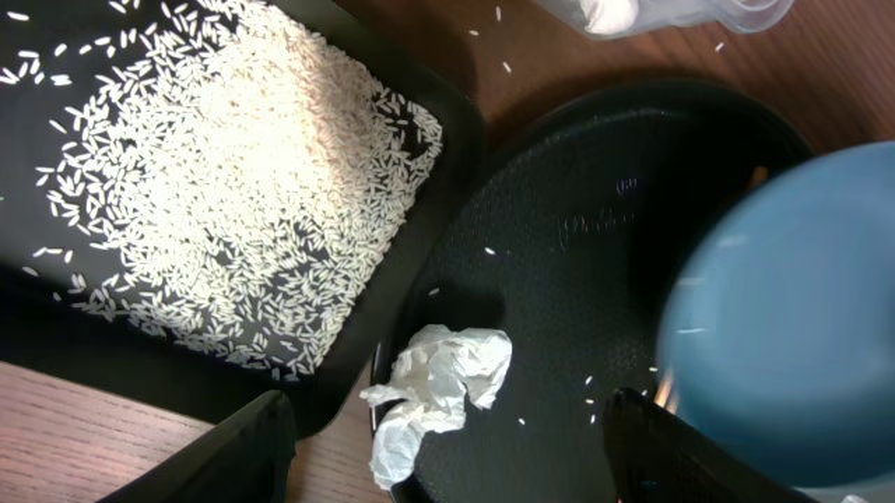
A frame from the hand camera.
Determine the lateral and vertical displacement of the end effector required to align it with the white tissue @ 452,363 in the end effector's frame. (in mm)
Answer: The alignment correction needed for the white tissue @ 452,363 in the gripper's own frame is 2 mm to the right and 88 mm down.
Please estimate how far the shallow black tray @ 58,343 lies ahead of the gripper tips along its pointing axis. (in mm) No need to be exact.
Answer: Still 89 mm.
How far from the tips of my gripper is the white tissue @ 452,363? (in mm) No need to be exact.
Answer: About 150 mm straight-line.
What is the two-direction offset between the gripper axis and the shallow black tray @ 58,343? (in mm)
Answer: Move 172 mm to the left and 50 mm down.
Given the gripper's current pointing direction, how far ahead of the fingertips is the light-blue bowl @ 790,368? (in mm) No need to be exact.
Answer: Estimated 155 mm.
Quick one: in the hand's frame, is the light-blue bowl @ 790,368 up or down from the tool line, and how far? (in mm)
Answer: The TCP, moving up or down in the gripper's frame to center on the light-blue bowl @ 790,368, needs to go 120 mm down.
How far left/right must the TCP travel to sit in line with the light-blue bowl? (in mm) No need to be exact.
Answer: My estimate is 218 mm to the right.
